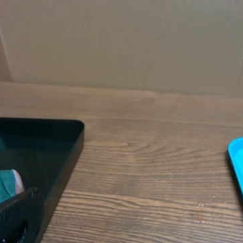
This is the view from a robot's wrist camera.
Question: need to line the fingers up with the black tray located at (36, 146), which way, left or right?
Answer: left

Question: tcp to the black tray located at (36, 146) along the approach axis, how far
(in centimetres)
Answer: 25.5

